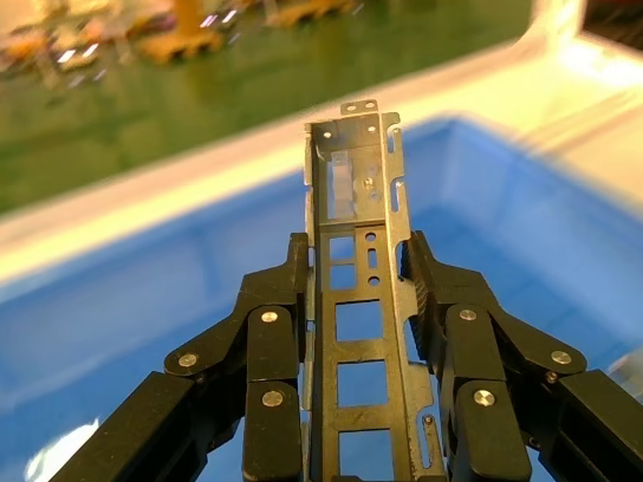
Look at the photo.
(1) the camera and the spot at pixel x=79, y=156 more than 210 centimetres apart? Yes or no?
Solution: yes
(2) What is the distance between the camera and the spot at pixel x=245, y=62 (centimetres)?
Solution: 387.3 centimetres
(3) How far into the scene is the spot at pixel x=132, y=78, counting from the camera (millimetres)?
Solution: 3745 millimetres
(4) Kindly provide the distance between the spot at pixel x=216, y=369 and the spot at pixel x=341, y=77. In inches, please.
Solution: 144.4 inches
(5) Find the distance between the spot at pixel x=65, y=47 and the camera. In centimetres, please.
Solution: 398.2 centimetres
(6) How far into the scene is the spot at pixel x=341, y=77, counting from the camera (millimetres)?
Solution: 3583 millimetres
